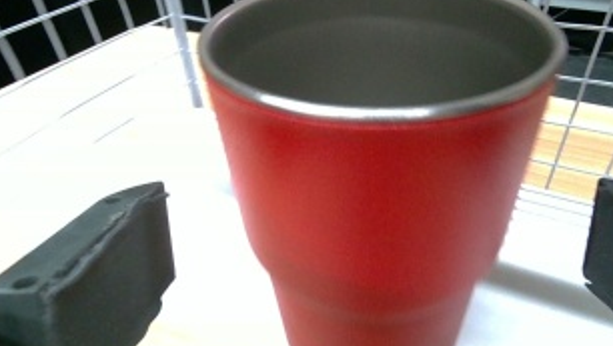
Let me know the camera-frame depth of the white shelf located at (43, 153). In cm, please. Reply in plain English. The estimated depth of the white shelf located at (43, 153) from the camera is 33.2 cm.
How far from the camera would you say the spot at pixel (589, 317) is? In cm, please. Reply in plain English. From the viewpoint of this photo, the spot at pixel (589, 317) is 18.6 cm away.
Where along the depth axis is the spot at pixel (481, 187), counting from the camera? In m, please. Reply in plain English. From the lens, the spot at pixel (481, 187) is about 0.094 m away.
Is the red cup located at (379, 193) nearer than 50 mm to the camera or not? no
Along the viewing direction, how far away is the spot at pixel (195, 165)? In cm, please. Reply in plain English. From the lens, the spot at pixel (195, 165) is about 29.3 cm away.
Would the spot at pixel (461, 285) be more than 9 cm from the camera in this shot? yes
